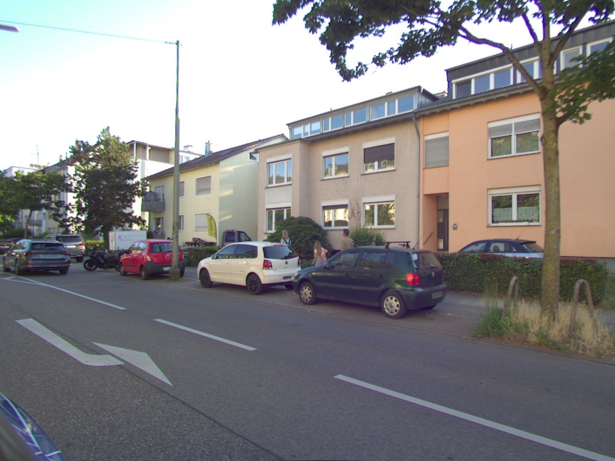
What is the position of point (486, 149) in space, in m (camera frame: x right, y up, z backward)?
(8.16, 3.59, -17.08)

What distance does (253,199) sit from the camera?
1379 inches

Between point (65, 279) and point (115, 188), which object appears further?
point (115, 188)

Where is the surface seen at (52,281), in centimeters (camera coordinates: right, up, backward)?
(-907, -178, -1415)

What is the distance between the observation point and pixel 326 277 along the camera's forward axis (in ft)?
28.7

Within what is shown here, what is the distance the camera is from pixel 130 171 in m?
38.0

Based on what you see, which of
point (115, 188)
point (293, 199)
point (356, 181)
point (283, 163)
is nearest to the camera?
point (356, 181)

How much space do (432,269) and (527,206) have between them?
1129 centimetres

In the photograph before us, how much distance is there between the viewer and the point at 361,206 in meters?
22.1

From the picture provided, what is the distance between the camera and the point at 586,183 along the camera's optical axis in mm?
14378

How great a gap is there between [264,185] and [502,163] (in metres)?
15.4

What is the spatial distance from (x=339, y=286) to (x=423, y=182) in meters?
12.7

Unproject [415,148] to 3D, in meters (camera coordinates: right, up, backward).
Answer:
(5.65, 4.19, -19.74)

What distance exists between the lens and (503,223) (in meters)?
16.5

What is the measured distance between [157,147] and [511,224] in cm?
4191

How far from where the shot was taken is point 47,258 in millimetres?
15446

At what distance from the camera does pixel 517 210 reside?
16342 millimetres

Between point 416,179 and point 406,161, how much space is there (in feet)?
3.57

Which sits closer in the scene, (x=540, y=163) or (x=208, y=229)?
(x=540, y=163)

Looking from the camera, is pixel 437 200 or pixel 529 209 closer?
pixel 529 209

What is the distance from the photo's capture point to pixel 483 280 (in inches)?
397

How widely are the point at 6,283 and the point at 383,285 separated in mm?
12908

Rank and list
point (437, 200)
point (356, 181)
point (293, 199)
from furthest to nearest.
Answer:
point (293, 199)
point (356, 181)
point (437, 200)
